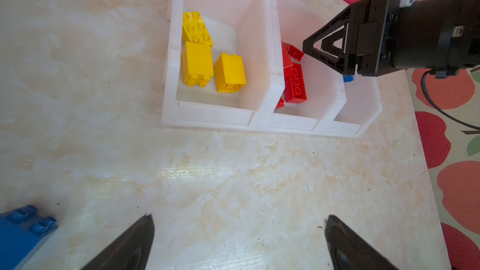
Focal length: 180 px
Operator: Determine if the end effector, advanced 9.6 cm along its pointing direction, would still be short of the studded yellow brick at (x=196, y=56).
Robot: Yes
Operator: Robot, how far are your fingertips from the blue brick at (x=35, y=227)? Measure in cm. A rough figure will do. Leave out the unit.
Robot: 16
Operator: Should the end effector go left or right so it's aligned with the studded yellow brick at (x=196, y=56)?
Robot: left
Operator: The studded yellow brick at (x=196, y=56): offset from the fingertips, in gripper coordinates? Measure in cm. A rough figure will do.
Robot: left 5; up 6; forward 17
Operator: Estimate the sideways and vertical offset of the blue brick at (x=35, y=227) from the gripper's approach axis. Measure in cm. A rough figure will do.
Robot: left 15; down 4
